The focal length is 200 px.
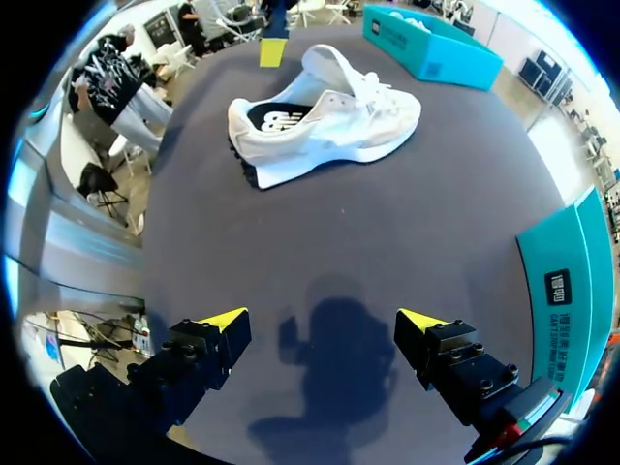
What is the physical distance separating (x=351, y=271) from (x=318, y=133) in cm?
16.5

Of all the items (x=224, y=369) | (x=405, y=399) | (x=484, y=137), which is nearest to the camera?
(x=224, y=369)

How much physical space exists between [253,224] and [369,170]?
178 mm

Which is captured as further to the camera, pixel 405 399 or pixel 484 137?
pixel 484 137

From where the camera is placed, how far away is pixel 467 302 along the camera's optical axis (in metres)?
0.215

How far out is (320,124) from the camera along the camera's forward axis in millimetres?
195

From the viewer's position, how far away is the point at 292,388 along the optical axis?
0.201 meters

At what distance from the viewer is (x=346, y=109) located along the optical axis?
0.192 metres

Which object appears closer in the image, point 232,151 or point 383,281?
point 383,281

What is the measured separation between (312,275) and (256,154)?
0.160 meters

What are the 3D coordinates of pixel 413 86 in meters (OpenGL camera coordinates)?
(0.202, 0.342, -0.333)

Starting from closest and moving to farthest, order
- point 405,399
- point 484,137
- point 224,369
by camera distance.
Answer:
point 224,369, point 405,399, point 484,137

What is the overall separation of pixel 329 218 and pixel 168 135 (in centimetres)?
46.7

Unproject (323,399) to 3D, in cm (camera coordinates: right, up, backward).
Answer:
(-0.1, -20.1, -19.5)

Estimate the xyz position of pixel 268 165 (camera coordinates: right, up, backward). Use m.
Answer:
(-0.070, 0.094, -0.243)

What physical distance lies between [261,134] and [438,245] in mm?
256

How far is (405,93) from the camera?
0.811ft

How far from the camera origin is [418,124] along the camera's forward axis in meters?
0.297

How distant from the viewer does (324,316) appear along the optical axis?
8.91 inches

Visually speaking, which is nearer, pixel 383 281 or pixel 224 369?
pixel 224 369

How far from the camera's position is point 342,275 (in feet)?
0.781

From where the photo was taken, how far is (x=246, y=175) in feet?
0.939

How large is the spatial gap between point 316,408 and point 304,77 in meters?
0.421
